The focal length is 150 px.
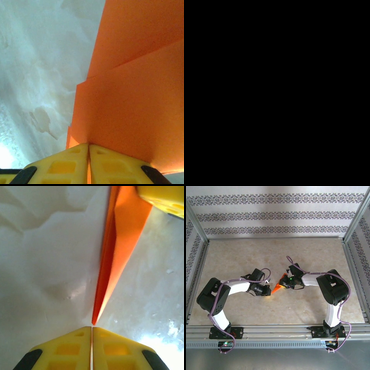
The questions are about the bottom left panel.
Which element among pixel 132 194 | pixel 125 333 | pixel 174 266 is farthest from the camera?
pixel 174 266

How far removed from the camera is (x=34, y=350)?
6.2cm

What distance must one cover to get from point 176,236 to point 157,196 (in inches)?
2.66

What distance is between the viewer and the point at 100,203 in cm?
8.5

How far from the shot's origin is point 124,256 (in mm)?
100

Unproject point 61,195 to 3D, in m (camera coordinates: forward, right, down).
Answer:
(0.072, -0.014, -0.039)

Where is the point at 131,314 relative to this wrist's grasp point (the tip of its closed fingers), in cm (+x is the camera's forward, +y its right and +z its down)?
(3.2, 3.3, -0.4)

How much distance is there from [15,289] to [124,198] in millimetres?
79

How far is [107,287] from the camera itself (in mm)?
96

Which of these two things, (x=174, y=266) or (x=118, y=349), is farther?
(x=174, y=266)

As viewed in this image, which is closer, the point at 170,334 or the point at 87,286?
the point at 87,286

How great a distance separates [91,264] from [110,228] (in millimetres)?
24

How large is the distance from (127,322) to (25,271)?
3.56 inches

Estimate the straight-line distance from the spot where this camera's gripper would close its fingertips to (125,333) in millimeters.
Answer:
46

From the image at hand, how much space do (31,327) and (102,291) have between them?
0.046 m

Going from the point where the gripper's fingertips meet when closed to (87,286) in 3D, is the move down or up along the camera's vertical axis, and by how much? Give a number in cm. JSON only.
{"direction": "up", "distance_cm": 3.0}

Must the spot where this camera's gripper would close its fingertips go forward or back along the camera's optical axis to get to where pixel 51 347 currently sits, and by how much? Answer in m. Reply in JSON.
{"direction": "back", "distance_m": 0.029}

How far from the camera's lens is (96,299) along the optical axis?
3.80 inches

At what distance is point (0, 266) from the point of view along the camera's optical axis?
64mm

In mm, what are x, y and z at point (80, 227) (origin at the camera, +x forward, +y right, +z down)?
(81, -6, -27)

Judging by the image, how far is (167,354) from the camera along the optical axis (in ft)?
0.621

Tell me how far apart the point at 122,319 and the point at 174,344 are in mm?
122

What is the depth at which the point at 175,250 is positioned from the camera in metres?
0.142

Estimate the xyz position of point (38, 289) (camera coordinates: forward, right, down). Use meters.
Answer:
(0.076, -0.027, 0.006)

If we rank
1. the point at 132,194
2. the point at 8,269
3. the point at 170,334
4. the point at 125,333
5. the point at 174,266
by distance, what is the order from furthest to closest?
the point at 170,334 > the point at 174,266 > the point at 125,333 > the point at 132,194 > the point at 8,269

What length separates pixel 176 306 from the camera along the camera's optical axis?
0.170 m

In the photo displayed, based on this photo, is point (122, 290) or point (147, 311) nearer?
point (122, 290)
